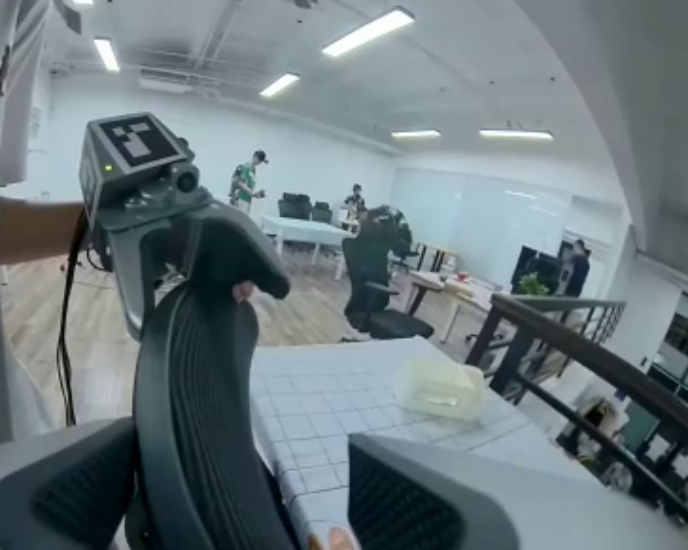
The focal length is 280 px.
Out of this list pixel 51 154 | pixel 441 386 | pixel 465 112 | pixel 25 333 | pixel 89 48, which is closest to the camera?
pixel 441 386

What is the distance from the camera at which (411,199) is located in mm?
8003

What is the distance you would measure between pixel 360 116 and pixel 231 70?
3.388m

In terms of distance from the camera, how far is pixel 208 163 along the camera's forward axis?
5.598 m

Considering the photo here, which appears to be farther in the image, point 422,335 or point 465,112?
point 465,112

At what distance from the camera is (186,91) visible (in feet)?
16.157

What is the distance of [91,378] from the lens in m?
1.336

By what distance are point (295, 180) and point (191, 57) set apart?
11.719 feet

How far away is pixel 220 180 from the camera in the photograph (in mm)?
5807

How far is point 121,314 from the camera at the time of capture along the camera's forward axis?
84.85 inches

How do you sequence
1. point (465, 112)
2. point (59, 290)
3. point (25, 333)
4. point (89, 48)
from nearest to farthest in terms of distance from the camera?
point (25, 333)
point (59, 290)
point (89, 48)
point (465, 112)

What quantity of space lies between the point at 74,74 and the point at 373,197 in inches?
309.45

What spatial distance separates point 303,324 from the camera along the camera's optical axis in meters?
3.193

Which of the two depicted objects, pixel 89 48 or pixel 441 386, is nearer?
pixel 441 386

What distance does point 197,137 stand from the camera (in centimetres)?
534.5

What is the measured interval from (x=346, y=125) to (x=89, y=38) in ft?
19.562

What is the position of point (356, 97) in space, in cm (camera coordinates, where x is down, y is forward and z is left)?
(-452.0, 698.9, -54.8)

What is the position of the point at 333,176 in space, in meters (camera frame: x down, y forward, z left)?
(-2.472, 7.206, 0.184)

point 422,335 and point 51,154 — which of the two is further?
point 51,154

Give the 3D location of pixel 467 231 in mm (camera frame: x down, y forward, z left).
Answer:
(-1005, 6956, -2928)

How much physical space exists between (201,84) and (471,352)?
660.3 centimetres

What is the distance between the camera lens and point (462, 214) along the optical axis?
707.7 centimetres

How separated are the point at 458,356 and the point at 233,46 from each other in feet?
20.899
